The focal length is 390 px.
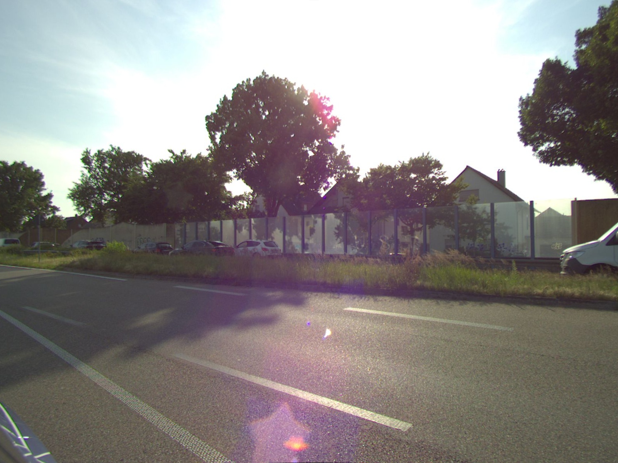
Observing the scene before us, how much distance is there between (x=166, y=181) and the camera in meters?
46.8

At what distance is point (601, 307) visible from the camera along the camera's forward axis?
7.17m

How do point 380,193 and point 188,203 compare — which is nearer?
point 380,193

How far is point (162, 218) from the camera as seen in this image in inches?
1907

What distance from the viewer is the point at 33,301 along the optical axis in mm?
9284

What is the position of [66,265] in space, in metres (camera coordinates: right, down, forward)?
(-11.17, 1.51, 18.00)

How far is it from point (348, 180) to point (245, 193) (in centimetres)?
1159

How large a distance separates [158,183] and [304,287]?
4126 cm

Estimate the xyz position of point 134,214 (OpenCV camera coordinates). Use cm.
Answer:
(-2136, -202, 4771)

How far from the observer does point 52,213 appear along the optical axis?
7421 cm

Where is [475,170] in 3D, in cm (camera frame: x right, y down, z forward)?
(1897, -678, 4356)

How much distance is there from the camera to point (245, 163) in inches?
1465

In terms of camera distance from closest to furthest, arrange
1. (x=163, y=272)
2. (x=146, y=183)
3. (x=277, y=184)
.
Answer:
(x=163, y=272) < (x=277, y=184) < (x=146, y=183)

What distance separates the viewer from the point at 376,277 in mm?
9807

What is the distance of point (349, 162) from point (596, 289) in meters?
29.7

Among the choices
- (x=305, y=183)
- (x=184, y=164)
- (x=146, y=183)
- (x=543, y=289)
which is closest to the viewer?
(x=543, y=289)

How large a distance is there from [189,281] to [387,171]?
20555 millimetres

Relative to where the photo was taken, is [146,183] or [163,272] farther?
[146,183]

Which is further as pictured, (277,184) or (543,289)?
(277,184)

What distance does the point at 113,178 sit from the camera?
56.4 m

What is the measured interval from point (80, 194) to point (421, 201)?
49.4 meters

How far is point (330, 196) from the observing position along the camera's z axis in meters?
54.3

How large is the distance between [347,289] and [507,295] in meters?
3.64
